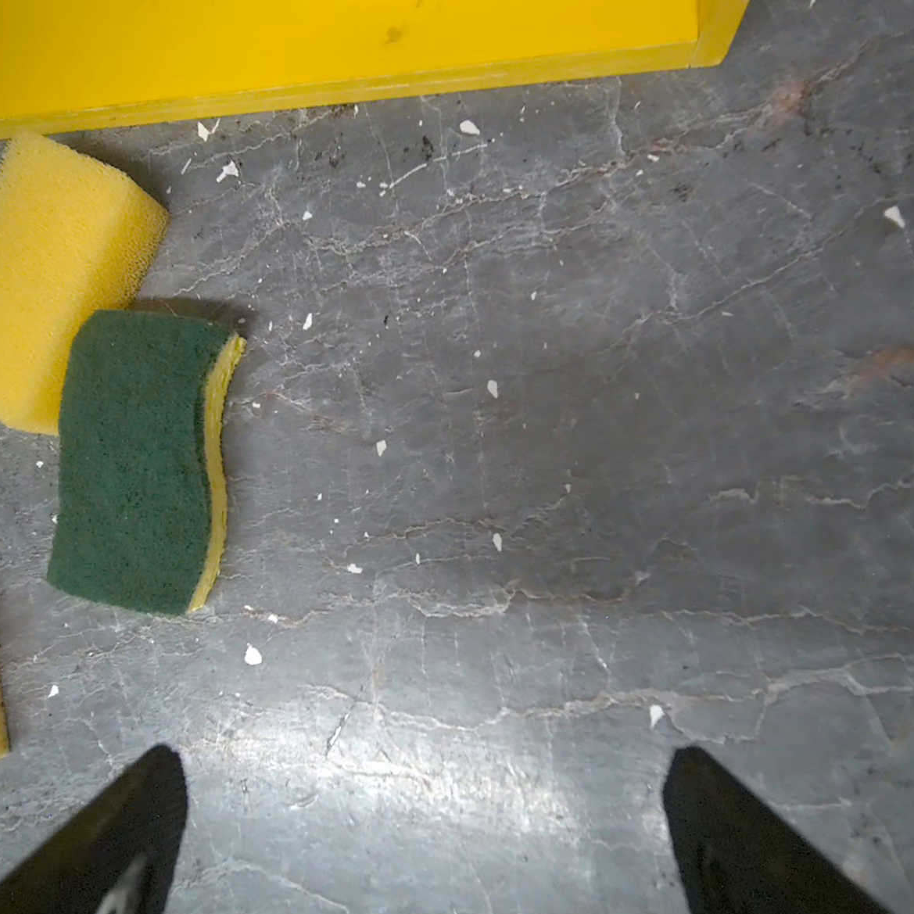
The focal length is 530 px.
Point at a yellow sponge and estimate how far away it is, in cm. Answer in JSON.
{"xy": [66, 232], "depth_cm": 22.8}
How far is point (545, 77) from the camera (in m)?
0.21
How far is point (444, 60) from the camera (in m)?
0.21
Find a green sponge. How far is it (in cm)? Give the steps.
Pixel: (139, 542)
Opposite edges: (60, 453), (223, 469)
Size in pixels = √((223 - 60)² + (469 - 453)²) = 164 px
Actual size ≈ 6.7 cm
Distance from the camera = focal length · actual size / size in pixels = 530 · 6.7 / 164 = 21.7 cm
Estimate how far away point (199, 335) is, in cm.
21.3
